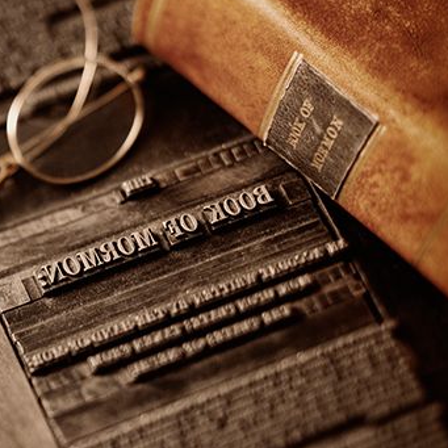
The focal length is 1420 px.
Along the viewing direction, how far away is pixel [296, 132]? Answer in cm. Return JSON. -> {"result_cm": 38.9}
Find the distance between the book spine label and the camera. Answer in cm. Return JSON. -> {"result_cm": 38.3}
What's the range from the camera to pixel [208, 196]? Answer in cm. Return JSON. -> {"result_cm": 40.8}
camera to pixel [350, 149] distance pls
Answer in cm. Return JSON. -> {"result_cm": 37.8}
